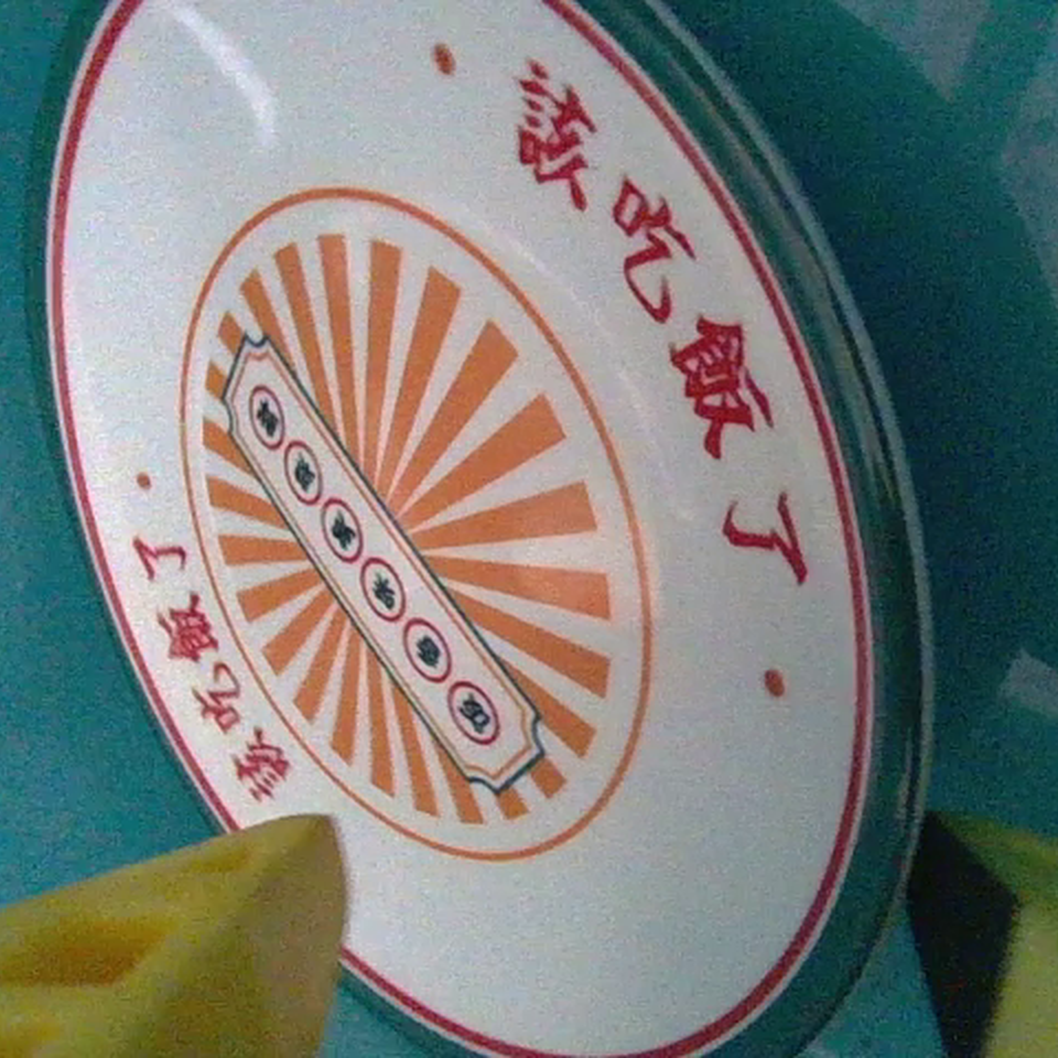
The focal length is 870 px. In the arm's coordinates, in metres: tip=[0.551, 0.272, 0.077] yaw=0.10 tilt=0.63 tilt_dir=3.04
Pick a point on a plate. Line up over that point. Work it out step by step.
Plate: pixel (488, 479)
Where the gripper would land: (711, 776)
Gap right in the image ≈ -0.039 m
Gap up in the image ≈ 0.031 m
Image right, in the arm's axes = (cos(yaw), sin(yaw)) = (cos(0.10), sin(0.10)) = (0.995, 0.100)
Image up, in the arm's axes = (-sin(yaw), cos(yaw)) = (-0.100, 0.995)
Move = gap right × image right + gap up × image up = -0.039 × (0.995, 0.100) + 0.031 × (-0.100, 0.995) = (-0.042, 0.027) m
Goal = tip + move = (0.551, 0.272) + (-0.042, 0.027) = (0.509, 0.299) m
Length of the move = √((-0.042)² + 0.027²) = 0.050 m
Already lined up (within 0.02 m)? 0.050 ≥ 0.02, so no
